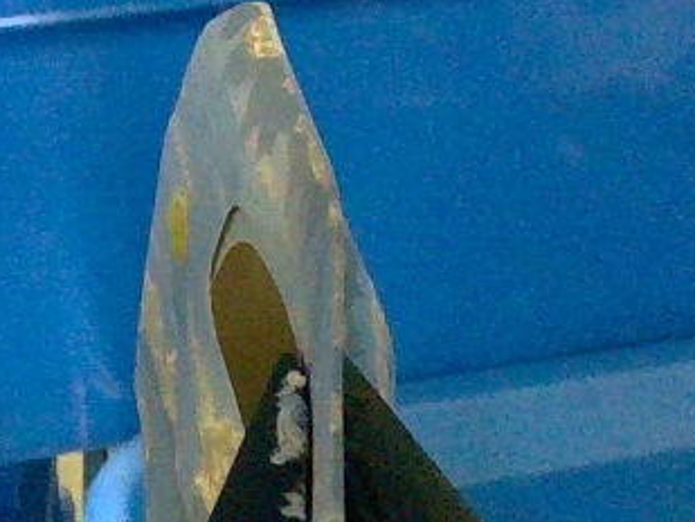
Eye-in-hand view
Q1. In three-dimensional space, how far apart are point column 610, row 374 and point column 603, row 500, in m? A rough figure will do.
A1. 0.04 m

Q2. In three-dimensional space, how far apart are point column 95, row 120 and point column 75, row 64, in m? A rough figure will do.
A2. 0.02 m

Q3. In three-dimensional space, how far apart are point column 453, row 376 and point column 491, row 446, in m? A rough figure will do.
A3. 0.03 m

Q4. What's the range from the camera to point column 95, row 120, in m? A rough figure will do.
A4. 0.24 m

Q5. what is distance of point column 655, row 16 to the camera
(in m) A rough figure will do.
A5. 0.28 m

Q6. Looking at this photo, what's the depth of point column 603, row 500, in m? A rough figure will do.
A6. 0.32 m

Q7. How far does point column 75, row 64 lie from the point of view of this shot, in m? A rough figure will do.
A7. 0.23 m

